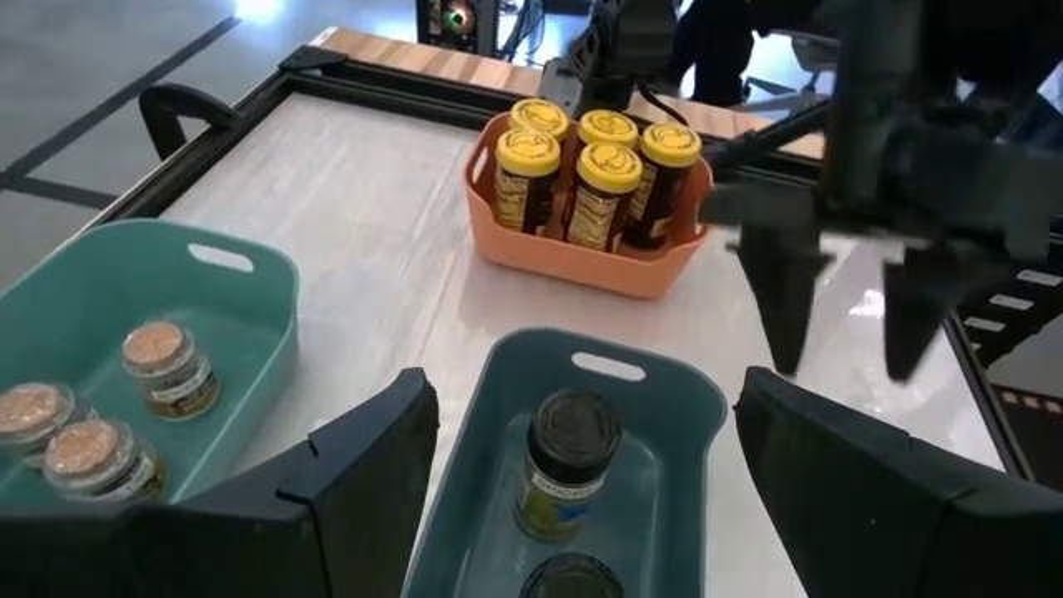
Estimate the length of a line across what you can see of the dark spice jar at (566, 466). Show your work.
True size: about 4.0 cm
Endpoints: (527, 454), (604, 479)
Apparent size = sqrt((604 - 527)^2 + (479 - 454)^2) = 81 px
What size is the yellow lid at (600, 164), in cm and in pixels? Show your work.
True size: about 4.8 cm
Endpoints: (579, 157), (639, 177)
Apparent size = sqrt((639 - 579)^2 + (177 - 157)^2) = 63 px
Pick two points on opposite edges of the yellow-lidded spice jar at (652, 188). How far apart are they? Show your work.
True size: about 11.0 cm
Endpoints: (630, 242), (679, 124)
Apparent size = sqrt((679 - 630)^2 + (242 - 124)^2) = 128 px
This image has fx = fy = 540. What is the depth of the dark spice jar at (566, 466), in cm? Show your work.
Depth = focal length * true size / apparent size = 540 * 4.0 / 81 = 26.7 cm
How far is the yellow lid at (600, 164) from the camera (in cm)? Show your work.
Depth = focal length * true size / apparent size = 540 * 4.8 / 63 = 41.1 cm
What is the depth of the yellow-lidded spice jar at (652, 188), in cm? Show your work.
Depth = focal length * true size / apparent size = 540 * 11.0 / 128 = 46.4 cm
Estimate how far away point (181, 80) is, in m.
2.11
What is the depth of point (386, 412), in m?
0.08
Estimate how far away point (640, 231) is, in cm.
49.2
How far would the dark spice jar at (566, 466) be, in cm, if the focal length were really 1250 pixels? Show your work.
Depth = focal length * true size / apparent size = 1250 * 4.0 / 81 = 61.7 cm
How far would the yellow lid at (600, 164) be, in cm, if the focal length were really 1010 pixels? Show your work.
Depth = focal length * true size / apparent size = 1010 * 4.8 / 63 = 77.0 cm
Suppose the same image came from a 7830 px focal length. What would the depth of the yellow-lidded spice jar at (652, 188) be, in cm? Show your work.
Depth = focal length * true size / apparent size = 7830 * 11.0 / 128 = 672.9 cm
